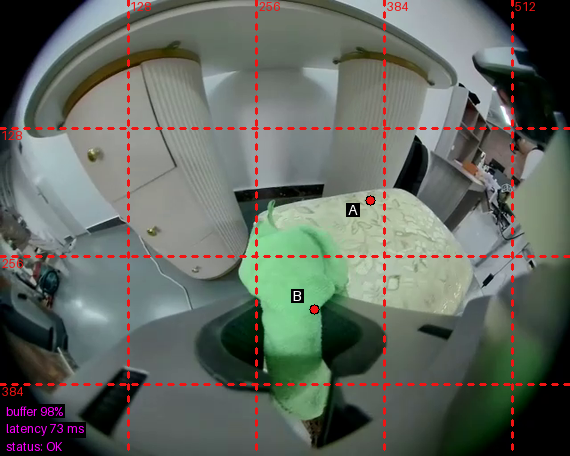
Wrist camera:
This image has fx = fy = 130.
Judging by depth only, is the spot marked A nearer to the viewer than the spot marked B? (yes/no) no
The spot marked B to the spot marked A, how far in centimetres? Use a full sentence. Measured in 3D, the distance from the spot marked B to the spot marked A is 19.6cm.
